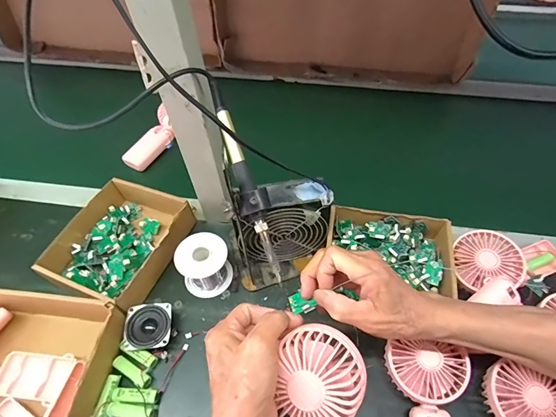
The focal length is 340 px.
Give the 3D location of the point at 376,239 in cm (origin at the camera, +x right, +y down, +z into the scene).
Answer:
(14.0, 4.5, 48.0)

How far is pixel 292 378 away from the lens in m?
0.297

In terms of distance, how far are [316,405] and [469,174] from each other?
71.9 cm

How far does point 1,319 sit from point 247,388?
35.7 cm

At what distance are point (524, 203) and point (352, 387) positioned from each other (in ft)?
2.288

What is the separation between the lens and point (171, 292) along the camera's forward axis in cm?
47.5

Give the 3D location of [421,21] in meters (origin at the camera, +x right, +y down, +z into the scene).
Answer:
(0.303, -0.393, 0.706)

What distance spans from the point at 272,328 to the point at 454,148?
0.696 metres

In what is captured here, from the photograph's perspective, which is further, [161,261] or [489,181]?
[489,181]

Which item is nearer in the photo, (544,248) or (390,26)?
(544,248)

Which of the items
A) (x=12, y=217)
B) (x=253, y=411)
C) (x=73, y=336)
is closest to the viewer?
(x=253, y=411)

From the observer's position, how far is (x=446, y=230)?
0.456 metres

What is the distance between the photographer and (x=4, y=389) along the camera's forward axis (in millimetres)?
406

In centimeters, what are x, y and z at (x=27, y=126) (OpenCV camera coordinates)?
(-51.3, -16.8, 74.3)

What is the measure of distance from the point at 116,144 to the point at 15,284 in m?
0.377

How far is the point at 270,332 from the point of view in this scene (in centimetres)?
29.1

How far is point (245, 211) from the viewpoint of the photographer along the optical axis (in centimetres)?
34.3

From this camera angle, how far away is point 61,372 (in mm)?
415

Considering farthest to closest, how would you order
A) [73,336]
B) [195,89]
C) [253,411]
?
[73,336]
[195,89]
[253,411]

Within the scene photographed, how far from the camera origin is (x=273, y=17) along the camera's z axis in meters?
0.741

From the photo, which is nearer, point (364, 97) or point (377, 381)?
point (377, 381)

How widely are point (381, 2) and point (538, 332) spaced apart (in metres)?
0.682

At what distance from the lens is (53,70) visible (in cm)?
81.2
